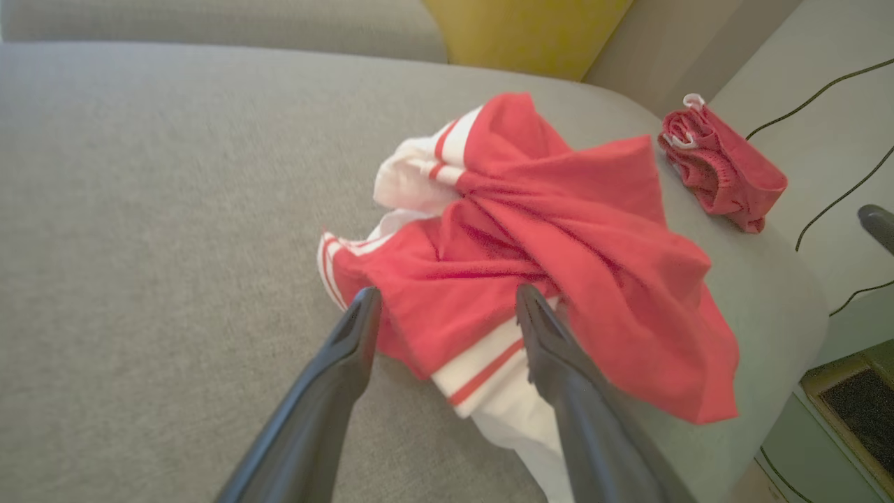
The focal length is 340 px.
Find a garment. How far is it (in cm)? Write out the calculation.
Pixel: (737, 184)
Endpoints: (665, 118), (766, 212)
Size in the image = √((766 - 665)² + (212 - 118)²) = 138 px
Physical size ≈ 15.1 cm
Depth = focal length · physical size / size in the image = 340 · 15.1 / 138 = 37.2 cm
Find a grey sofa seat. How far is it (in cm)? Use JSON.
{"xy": [191, 154], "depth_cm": 19.0}
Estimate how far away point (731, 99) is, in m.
0.668
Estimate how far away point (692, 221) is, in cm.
36.0
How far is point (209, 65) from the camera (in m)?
0.250
